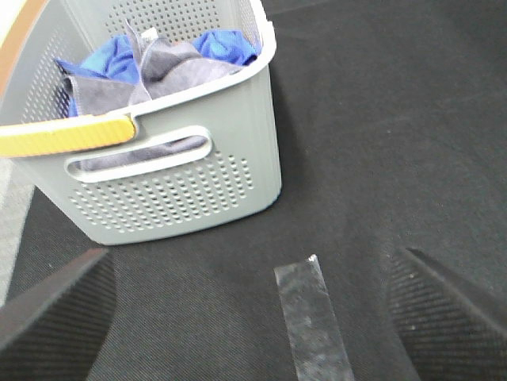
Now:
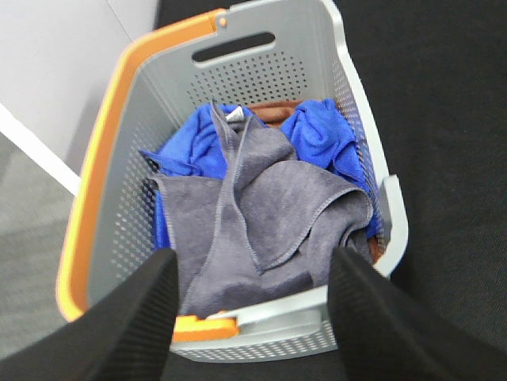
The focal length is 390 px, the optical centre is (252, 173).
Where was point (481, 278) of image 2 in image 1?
[359, 160]
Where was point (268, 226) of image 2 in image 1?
hidden
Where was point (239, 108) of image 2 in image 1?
[154, 29]
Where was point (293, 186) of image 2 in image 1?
[198, 77]
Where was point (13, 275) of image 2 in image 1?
out of view
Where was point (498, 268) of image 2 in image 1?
[373, 153]
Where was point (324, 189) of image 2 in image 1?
[223, 71]
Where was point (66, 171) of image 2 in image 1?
out of view
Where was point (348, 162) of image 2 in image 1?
hidden
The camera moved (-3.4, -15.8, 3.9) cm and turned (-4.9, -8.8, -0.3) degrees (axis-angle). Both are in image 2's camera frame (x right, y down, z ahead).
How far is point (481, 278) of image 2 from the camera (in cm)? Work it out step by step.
Same point in image 1: (359, 160)
Lens distortion: small
With the camera's turn undone = (359, 160) rotated by (4.9, 8.8, 0.3) degrees = (428, 125)
Shift in y = 125 - 278 = -153 px
Pixels from centre = 125 - 173 = -48 px
Depth = (focal length × move down - pixels from centre × move ahead) / shift = (390 × (-15.8) - (-48) × 3.9) / (-153) = (-6162 - (-187.2)) / (-153) = -5974.8 / (-153) = 39.1 cm
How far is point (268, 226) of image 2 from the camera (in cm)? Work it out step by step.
Same point in image 1: hidden, so can't triangulate
Depth by eye ≈ 38.5 cm
